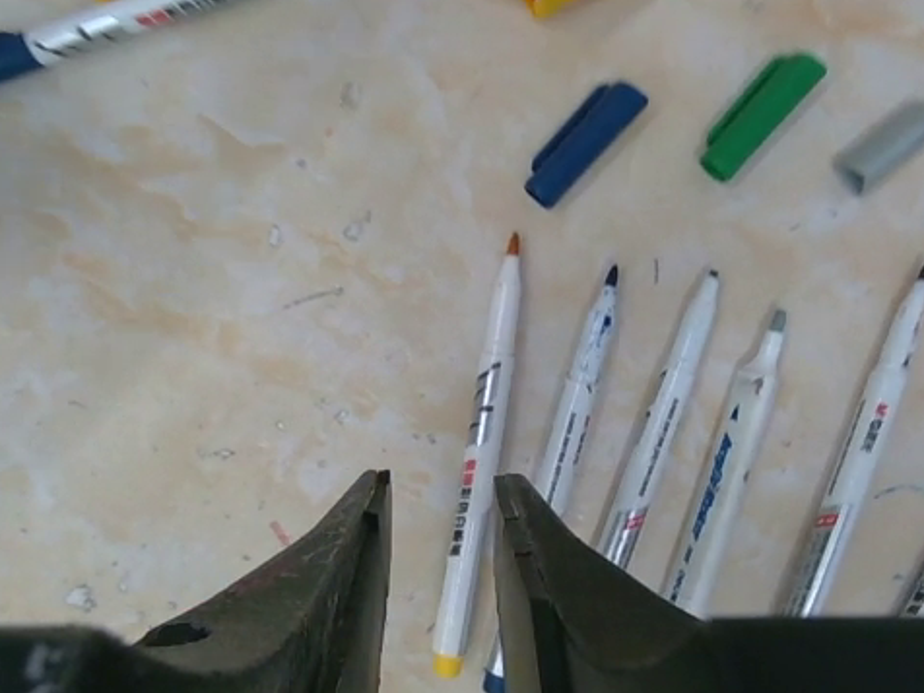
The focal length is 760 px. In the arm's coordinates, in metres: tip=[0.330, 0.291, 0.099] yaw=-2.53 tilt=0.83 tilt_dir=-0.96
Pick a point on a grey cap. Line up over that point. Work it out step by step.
Grey cap: pixel (890, 144)
Where the gripper would land: (446, 435)
Error right in the picture ≈ 0.128 m
Error up in the picture ≈ 0.087 m
Picture right, in the arm's axes = (cos(yaw), sin(yaw)) = (cos(-2.53), sin(-2.53)) = (-0.819, -0.574)
Picture up, in the arm's axes = (-sin(yaw), cos(yaw)) = (0.574, -0.819)
Move = error right * picture right + error up * picture up = 0.128 * (-0.819, -0.574) + 0.087 * (0.574, -0.819) = (-0.055, -0.145) m
New position = tip + move = (0.330, 0.291) + (-0.055, -0.145) = (0.275, 0.146) m
Distance to move = sqrt((-0.055)^2 + (-0.145)^2) = 0.155 m
Lined up before moving (within 0.02 m)? 0.155 >= 0.02, so no
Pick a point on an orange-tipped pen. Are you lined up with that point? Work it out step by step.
Orange-tipped pen: pixel (484, 433)
Where the gripper would land: (446, 435)
Error right in the picture ≈ 0.012 m
Error up in the picture ≈ 0.001 m
Picture right, in the arm's axes = (cos(yaw), sin(yaw)) = (cos(-2.53), sin(-2.53)) = (-0.819, -0.574)
Picture up, in the arm's axes = (-sin(yaw), cos(yaw)) = (0.574, -0.819)
Move = error right * picture right + error up * picture up = 0.012 * (-0.819, -0.574) + 0.001 * (0.574, -0.819) = (-0.009, -0.008) m
New position = tip + move = (0.330, 0.291) + (-0.009, -0.008) = (0.321, 0.283) m
Distance to move = sqrt((-0.009)^2 + (-0.008)^2) = 0.012 m
Lined up (within 0.02 m)? 0.012 < 0.02, so yes
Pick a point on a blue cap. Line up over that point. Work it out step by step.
Blue cap: pixel (587, 144)
Where the gripper would land: (446, 435)
Error right in the picture ≈ 0.040 m
Error up in the picture ≈ 0.085 m
Picture right, in the arm's axes = (cos(yaw), sin(yaw)) = (cos(-2.53), sin(-2.53)) = (-0.819, -0.574)
Picture up, in the arm's axes = (-sin(yaw), cos(yaw)) = (0.574, -0.819)
Move = error right * picture right + error up * picture up = 0.040 * (-0.819, -0.574) + 0.085 * (0.574, -0.819) = (0.016, -0.093) m
New position = tip + move = (0.330, 0.291) + (0.016, -0.093) = (0.346, 0.198) m
Distance to move = sqrt(0.016^2 + (-0.093)^2) = 0.094 m
Lined up before moving (within 0.02 m)? 0.094 >= 0.02, so no
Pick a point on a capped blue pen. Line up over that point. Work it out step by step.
Capped blue pen: pixel (134, 16)
Where the gripper would land: (446, 435)
Error right in the picture ≈ -0.090 m
Error up in the picture ≈ 0.121 m
Picture right, in the arm's axes = (cos(yaw), sin(yaw)) = (cos(-2.53), sin(-2.53)) = (-0.819, -0.574)
Picture up, in the arm's axes = (-sin(yaw), cos(yaw)) = (0.574, -0.819)
Move = error right * picture right + error up * picture up = -0.090 * (-0.819, -0.574) + 0.121 * (0.574, -0.819) = (0.143, -0.047) m
New position = tip + move = (0.330, 0.291) + (0.143, -0.047) = (0.473, 0.244) m
Distance to move = sqrt(0.143^2 + (-0.047)^2) = 0.151 m
Lined up before moving (within 0.02 m)? 0.151 >= 0.02, so no
